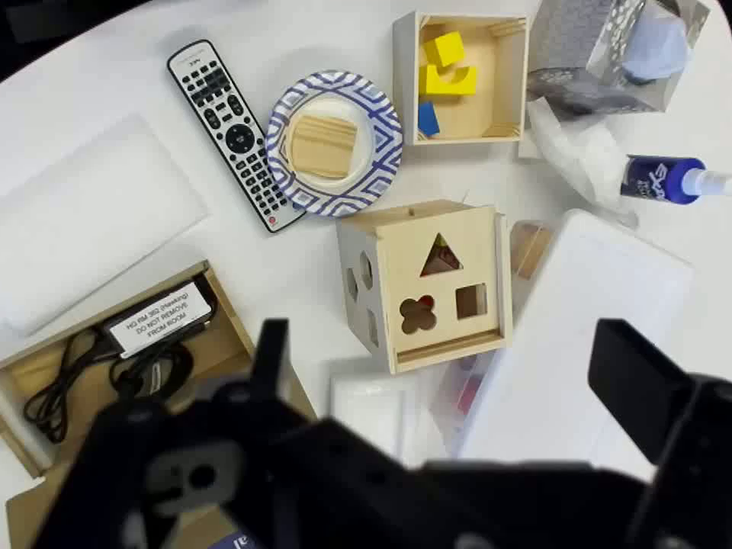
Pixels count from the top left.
Does the photo show a remote? Yes
How far into the scene is the patterned plate, counting from the camera? Use cm. 62.2
Which of the two, pixel 272,292 or pixel 477,484, is further from the camera? pixel 272,292
